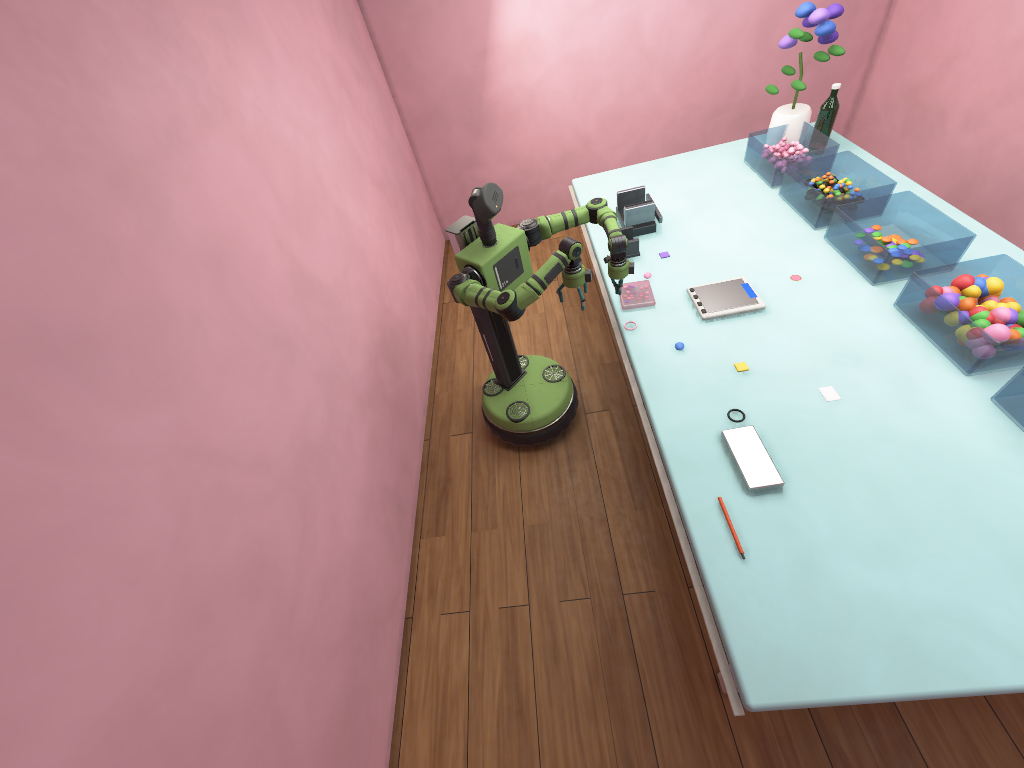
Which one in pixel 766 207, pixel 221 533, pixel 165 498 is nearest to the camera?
pixel 165 498

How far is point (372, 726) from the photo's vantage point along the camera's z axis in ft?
5.163

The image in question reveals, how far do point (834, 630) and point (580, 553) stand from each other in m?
1.087

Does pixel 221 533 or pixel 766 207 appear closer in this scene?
pixel 221 533

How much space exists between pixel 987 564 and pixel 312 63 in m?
3.131

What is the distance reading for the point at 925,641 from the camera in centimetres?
98.5

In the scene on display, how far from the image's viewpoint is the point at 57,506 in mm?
756

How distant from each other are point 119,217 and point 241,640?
107.5cm

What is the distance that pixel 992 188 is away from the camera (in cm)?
255.8

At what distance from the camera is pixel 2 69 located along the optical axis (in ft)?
2.591

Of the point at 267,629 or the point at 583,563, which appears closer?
the point at 267,629

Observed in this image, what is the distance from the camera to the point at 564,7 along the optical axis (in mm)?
2924

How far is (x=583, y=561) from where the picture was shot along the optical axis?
1.966 meters

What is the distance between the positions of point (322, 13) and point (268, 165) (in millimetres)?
1394

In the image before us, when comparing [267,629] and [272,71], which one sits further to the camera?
[272,71]

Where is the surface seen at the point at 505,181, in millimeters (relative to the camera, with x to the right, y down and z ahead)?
(-59, -1844, 3800)

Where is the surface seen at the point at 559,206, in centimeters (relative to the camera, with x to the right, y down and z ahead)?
(45.5, -170.2, 400.1)

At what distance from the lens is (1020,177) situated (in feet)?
7.881

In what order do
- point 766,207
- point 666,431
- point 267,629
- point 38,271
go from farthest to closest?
point 766,207
point 666,431
point 267,629
point 38,271

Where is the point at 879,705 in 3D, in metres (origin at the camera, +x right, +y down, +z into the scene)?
(1.282, 1.121, 1.455)

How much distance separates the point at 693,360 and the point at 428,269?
7.906 feet

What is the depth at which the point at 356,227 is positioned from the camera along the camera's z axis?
2.207 meters

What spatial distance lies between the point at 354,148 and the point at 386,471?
1813 millimetres
